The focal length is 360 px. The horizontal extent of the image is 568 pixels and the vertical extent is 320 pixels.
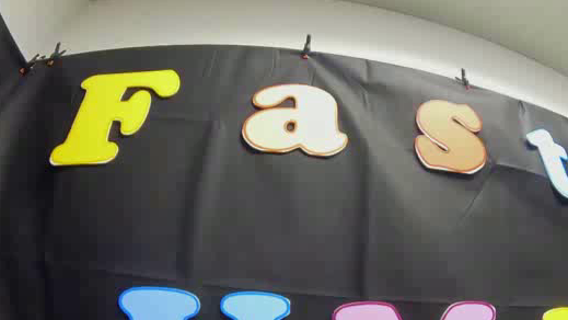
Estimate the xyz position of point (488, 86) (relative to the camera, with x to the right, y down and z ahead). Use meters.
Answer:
(0.704, -0.357, 1.093)

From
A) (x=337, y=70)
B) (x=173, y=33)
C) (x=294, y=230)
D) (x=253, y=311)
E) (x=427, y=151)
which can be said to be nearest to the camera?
(x=253, y=311)

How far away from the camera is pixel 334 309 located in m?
0.589

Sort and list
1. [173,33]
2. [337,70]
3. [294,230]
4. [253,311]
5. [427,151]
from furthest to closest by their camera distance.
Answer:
[173,33] → [337,70] → [427,151] → [294,230] → [253,311]

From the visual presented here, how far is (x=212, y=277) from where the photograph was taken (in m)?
0.620

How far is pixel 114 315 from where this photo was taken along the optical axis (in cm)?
57.2

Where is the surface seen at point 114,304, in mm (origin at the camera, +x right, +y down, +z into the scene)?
(-348, 297, 584)

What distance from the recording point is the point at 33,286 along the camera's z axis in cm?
58.6

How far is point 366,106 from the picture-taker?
82.7cm

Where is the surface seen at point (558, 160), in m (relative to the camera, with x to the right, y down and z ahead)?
(0.781, -0.070, 0.799)

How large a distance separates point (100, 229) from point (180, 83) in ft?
1.420

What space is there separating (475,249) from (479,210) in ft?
0.338

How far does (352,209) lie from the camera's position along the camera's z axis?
2.250 ft

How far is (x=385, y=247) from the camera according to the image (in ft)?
2.127

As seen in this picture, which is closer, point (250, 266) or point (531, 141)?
point (250, 266)

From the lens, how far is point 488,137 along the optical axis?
81.5 centimetres

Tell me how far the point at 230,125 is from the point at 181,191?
197 millimetres

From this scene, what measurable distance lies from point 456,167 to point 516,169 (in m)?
0.172

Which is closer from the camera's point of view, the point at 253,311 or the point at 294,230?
the point at 253,311

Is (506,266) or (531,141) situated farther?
(531,141)

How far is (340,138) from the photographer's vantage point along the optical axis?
0.775 meters

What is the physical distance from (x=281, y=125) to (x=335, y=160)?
15.2 cm

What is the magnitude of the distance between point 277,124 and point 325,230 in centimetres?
29.3
